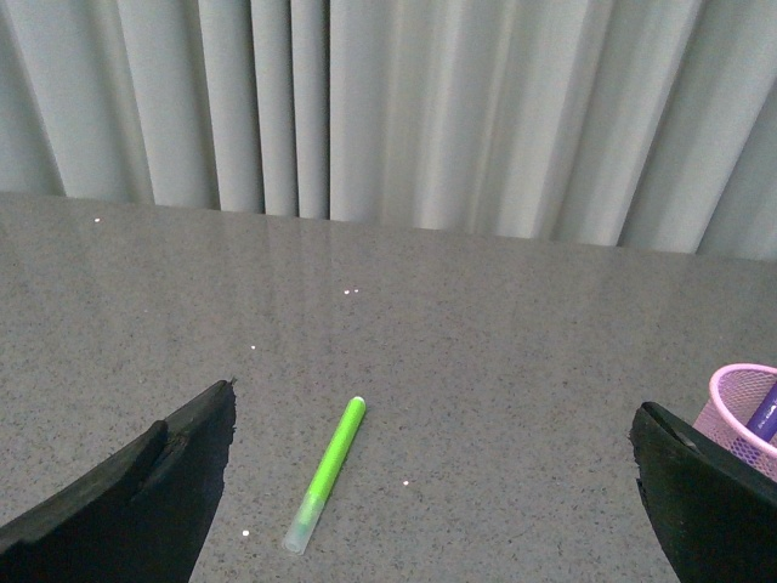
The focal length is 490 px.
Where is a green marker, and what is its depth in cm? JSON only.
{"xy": [295, 541], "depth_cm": 30.7}
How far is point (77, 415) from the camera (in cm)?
39.0
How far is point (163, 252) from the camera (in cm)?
62.7
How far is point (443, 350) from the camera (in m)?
0.483
